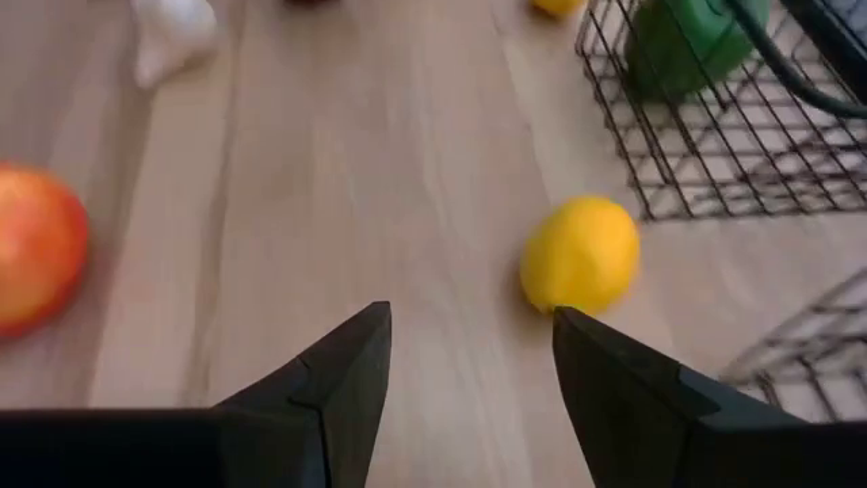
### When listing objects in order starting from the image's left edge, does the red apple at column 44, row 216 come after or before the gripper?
before

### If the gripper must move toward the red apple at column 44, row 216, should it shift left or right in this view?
left

